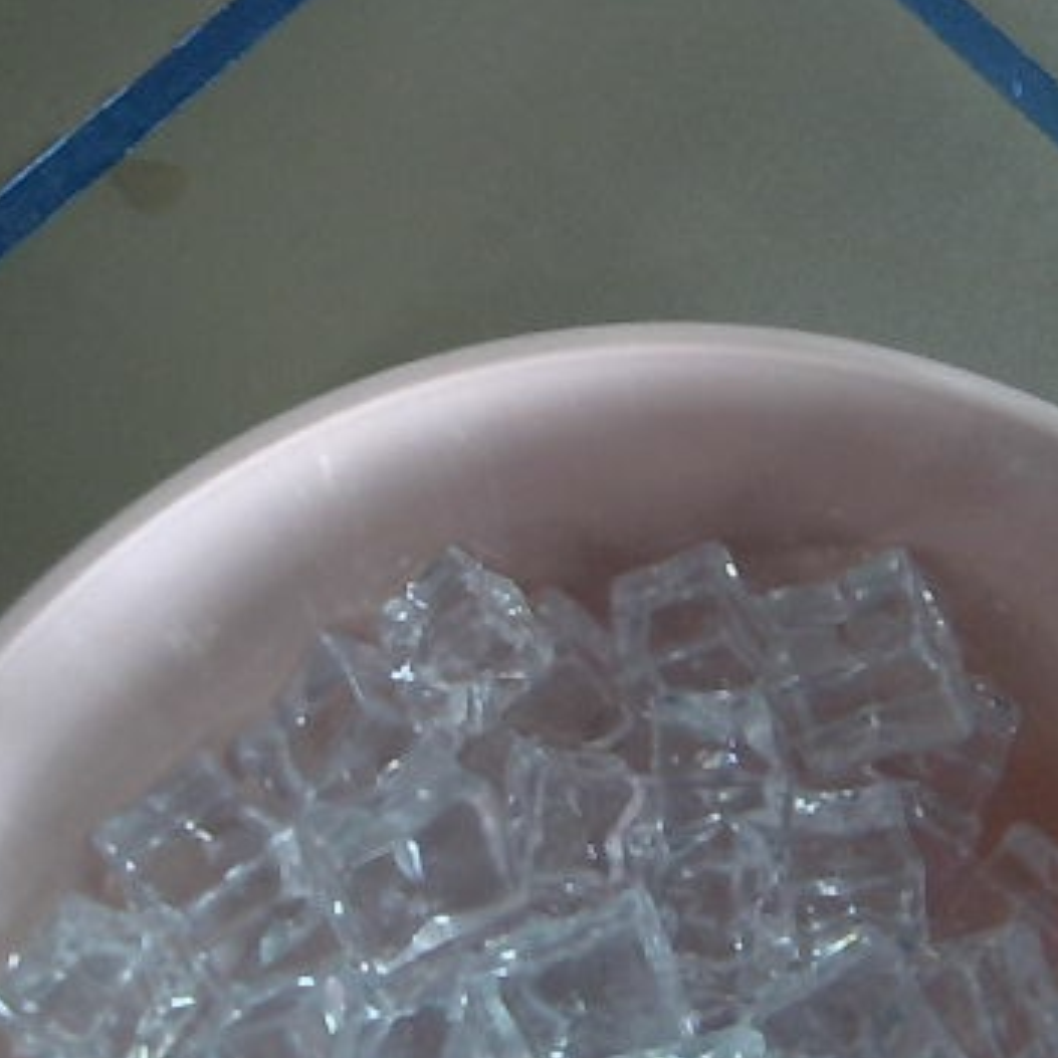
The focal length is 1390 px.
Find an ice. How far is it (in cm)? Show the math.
Pixel: (679, 613)
Opposite edges: (619, 650), (751, 606)
Span in pixels = √((751 - 619)² + (650 - 606)²) = 139 px
Real span ≈ 2.1 cm
Distance = focal length · real span / span in pixels = 1390 · 2.1 / 139 = 21.0 cm
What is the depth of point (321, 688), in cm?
20.5
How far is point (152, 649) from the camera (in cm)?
18.0
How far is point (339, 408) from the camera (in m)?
0.15
